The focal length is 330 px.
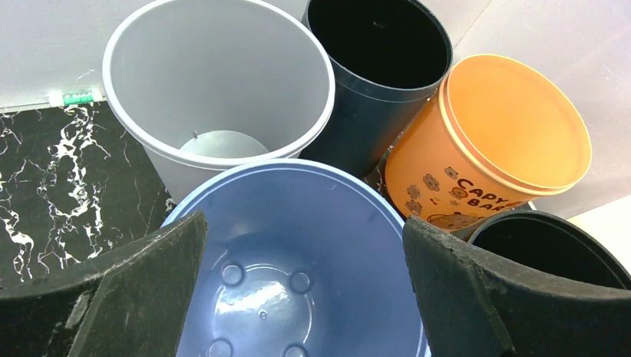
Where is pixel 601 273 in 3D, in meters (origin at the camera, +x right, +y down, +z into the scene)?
(0.322, 0.107, 0.377)

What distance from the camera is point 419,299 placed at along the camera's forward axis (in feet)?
0.418

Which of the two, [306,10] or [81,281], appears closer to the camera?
[81,281]

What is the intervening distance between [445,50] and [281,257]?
0.397 metres

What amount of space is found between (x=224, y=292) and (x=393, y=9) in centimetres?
52.7

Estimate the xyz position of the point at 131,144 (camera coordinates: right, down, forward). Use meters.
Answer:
(-0.325, -0.060, 0.574)

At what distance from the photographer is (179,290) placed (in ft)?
0.388

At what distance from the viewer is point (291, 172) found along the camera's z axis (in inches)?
12.75

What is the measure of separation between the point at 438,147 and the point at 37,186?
2.022ft

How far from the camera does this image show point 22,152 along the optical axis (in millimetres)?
522

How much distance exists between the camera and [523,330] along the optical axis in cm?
6.6

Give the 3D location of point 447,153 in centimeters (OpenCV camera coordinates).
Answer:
(18.5, -3.5, 46.8)

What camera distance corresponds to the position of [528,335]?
65 mm

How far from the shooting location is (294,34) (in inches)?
16.51

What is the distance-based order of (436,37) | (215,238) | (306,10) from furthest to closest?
(436,37) → (306,10) → (215,238)

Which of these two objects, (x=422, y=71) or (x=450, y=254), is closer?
(x=450, y=254)

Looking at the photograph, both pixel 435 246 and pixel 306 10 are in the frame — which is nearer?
pixel 435 246

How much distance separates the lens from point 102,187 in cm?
52.9

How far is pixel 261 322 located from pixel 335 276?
0.145 m

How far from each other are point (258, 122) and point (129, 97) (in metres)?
0.251

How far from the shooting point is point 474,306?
8.6cm

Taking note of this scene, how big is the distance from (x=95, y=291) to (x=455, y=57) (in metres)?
1.005

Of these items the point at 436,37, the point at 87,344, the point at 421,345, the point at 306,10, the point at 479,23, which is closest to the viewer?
the point at 87,344
